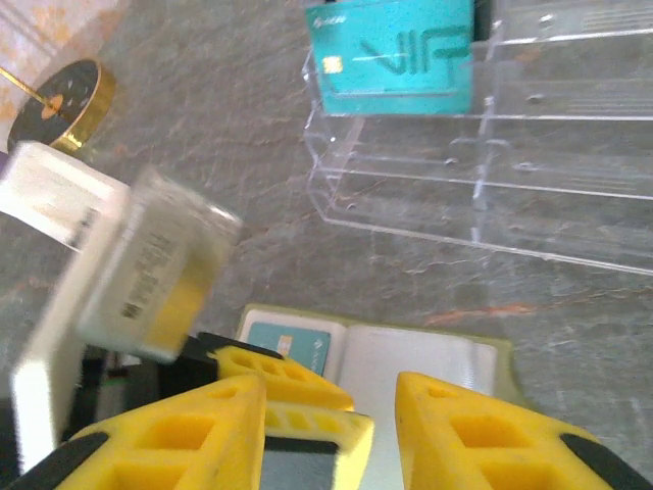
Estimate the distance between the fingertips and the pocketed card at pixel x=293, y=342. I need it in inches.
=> Approx. 5.4 inches
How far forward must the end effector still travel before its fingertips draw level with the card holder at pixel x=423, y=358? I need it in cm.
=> Approx. 8.2 centimetres
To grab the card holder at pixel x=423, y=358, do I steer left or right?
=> Right
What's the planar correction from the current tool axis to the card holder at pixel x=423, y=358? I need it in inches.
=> Right by 1.8 inches, down by 2.5 inches
